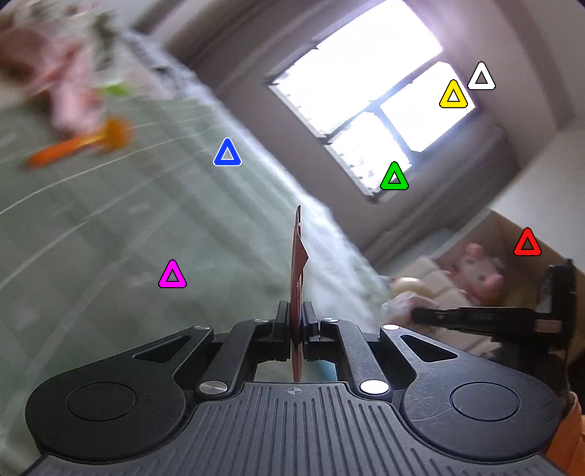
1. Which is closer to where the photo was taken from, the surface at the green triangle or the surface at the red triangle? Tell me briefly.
The surface at the red triangle is nearer.
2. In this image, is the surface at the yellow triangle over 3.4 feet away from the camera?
yes
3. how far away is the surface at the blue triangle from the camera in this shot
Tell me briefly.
Roughly 2.3 feet.
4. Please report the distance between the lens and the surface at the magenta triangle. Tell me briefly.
Estimated at 0.8 feet.
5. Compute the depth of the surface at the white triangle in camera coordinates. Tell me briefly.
Approximately 5.3 feet.
